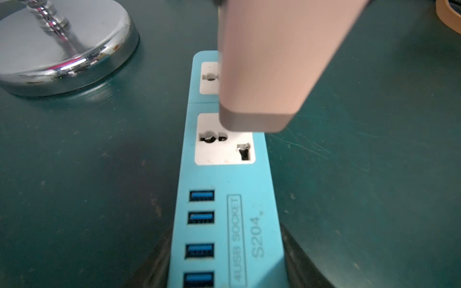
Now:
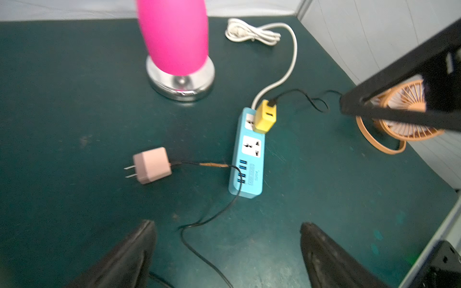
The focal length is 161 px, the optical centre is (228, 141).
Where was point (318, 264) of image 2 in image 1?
on the gripper
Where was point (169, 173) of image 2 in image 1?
out of view
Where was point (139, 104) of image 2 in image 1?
out of view
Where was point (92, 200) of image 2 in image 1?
out of view
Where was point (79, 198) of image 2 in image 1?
out of view
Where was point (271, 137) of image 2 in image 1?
hidden
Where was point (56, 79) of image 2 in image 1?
out of view
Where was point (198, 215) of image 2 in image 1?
out of view
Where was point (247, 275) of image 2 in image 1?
out of view
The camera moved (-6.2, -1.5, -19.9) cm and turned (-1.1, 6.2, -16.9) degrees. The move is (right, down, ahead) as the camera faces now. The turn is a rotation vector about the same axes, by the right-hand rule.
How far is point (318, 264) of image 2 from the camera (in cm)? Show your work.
Same point in image 1: it moves with the camera, so can't triangulate
Depth by eye: about 8.3 cm
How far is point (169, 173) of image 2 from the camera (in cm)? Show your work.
Same point in image 1: out of view, so can't triangulate
Depth by eye: about 25.4 cm
